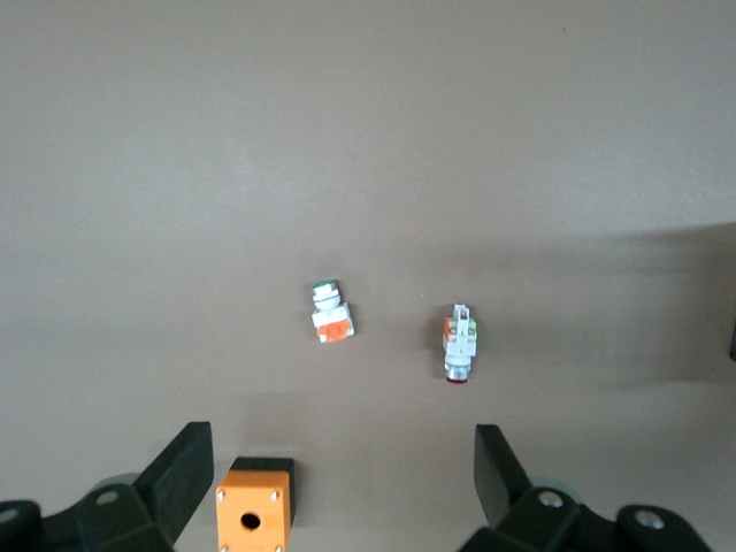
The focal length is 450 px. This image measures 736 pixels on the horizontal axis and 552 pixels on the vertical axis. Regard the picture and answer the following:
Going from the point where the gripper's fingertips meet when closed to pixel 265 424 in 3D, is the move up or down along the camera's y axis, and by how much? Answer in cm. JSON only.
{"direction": "down", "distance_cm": 10.6}

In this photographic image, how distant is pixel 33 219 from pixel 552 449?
25.32 inches

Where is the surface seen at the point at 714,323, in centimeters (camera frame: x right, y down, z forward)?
(38.3, 4.8, 49.3)

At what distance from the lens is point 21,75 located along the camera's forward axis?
46.9cm

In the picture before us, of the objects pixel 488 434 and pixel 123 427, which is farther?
pixel 123 427

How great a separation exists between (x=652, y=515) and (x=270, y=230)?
1.446ft

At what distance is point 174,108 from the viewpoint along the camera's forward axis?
0.471 meters

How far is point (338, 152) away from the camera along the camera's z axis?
475mm

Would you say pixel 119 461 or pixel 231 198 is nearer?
pixel 231 198

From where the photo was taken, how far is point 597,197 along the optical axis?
0.477 metres

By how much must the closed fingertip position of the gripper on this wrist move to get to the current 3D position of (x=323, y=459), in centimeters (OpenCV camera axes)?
(-4.6, 14.8, 36.0)

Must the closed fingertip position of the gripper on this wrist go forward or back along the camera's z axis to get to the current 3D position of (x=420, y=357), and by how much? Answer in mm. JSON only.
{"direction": "forward", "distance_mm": 340}

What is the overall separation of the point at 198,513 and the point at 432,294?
389mm

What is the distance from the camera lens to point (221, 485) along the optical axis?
0.471m

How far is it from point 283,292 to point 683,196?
446 mm

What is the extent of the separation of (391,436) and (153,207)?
37.2 centimetres

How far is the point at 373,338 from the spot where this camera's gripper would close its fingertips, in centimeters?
33.9

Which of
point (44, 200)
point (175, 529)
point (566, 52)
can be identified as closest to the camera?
point (175, 529)

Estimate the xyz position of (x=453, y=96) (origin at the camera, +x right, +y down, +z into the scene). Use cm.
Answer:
(8.6, -19.4, 46.5)

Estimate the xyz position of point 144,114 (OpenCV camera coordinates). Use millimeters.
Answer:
(-243, -178, 473)

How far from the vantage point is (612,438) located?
51.3 centimetres

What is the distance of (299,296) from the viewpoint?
0.497m

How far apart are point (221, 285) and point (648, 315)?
1.565 ft

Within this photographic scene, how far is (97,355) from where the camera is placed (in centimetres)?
51.0

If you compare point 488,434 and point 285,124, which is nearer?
point 488,434

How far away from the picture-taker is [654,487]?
520 millimetres

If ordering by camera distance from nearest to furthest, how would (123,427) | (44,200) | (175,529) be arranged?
(175,529)
(44,200)
(123,427)
